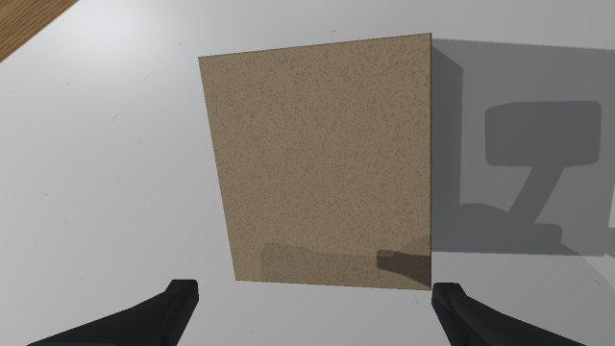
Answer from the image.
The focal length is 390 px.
### where's the box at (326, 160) from the tool tip, lateral vertical and depth
No need to be exact.
0 centimeters right, 4 centimeters up, 5 centimeters forward

### where's the surface at (439, 31) from the tool tip, lateral vertical and depth
No need to be exact.
8 centimeters right, 10 centimeters up, 13 centimeters forward

### where's the surface at (606, 336) from the tool tip, lateral vertical and depth
No need to be exact.
21 centimeters right, 11 centimeters down, 11 centimeters forward

